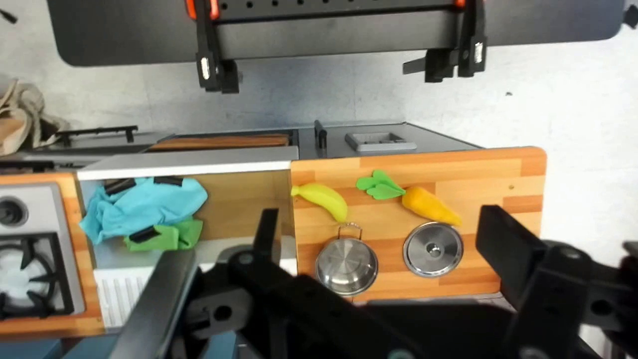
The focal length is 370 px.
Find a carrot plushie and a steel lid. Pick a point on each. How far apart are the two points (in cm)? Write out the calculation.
Carrot plushie: pixel (428, 203), depth ≈ 54.9 cm
Steel lid: pixel (432, 259), depth ≈ 59.8 cm
Offset in the image plane ≈ 9.7 cm
Depth offset = 59.8 - 54.9 = 4.9 cm
Total distance = √(offset in the image plane² + depth offset²) = √(9.7² + 4.9²) = 10.9 cm
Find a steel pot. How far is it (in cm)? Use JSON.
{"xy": [347, 267], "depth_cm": 59.4}
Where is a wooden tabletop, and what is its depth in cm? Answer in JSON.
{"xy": [478, 171], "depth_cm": 56.7}
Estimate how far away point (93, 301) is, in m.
0.59
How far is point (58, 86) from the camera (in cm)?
105.8
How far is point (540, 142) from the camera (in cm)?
116.2
